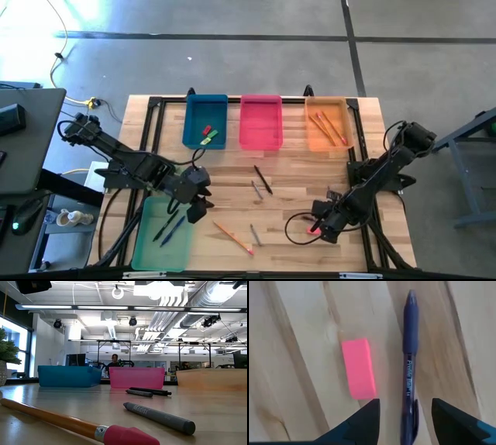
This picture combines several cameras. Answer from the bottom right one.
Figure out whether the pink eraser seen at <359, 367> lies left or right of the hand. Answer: Left
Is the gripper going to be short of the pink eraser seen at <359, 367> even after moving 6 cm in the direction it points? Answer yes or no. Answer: No
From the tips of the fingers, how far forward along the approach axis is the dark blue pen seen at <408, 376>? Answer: Around 30 mm
